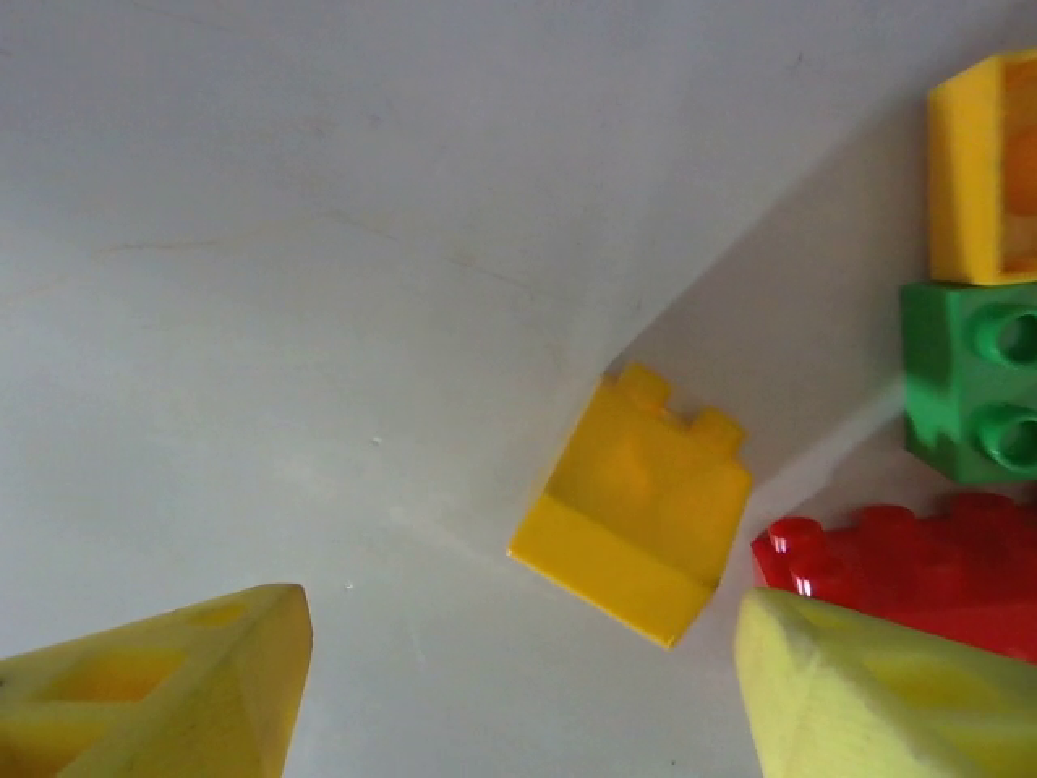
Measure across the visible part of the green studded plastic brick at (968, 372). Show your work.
Actual size ≈ 3.2 cm
Endpoints: (968, 287), (968, 483)
Size in pixels = 483 − 287 = 196 px
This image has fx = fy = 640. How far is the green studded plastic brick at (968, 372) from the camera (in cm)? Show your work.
Depth = focal length × actual size ÷ size in pixels = 640 × 3.2 ÷ 196 = 10.4 cm
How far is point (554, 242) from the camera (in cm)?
12.2
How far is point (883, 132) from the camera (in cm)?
11.0
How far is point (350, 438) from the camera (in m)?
0.138
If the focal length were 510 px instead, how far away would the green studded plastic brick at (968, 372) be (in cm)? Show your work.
Depth = focal length × actual size ÷ size in pixels = 510 × 3.2 ÷ 196 = 8.3 cm
